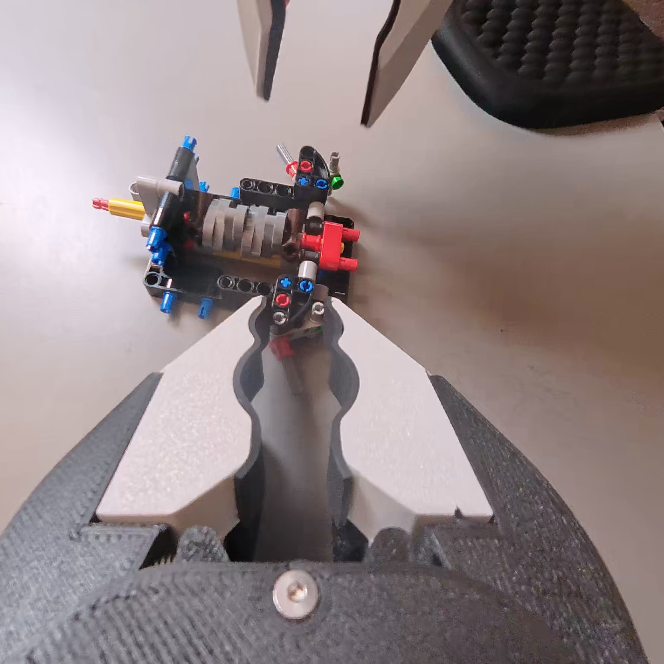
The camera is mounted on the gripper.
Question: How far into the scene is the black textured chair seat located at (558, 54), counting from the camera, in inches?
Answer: Roughly 10.6 in.

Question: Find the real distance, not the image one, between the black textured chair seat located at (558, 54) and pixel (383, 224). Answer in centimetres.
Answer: Roughly 18.9 cm.

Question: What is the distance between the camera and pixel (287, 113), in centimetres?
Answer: Roughly 22.4 cm.

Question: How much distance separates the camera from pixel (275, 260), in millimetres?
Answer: Roughly 162 mm.

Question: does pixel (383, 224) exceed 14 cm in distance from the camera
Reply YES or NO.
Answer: YES.

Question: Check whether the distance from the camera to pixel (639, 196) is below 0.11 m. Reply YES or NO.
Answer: NO.

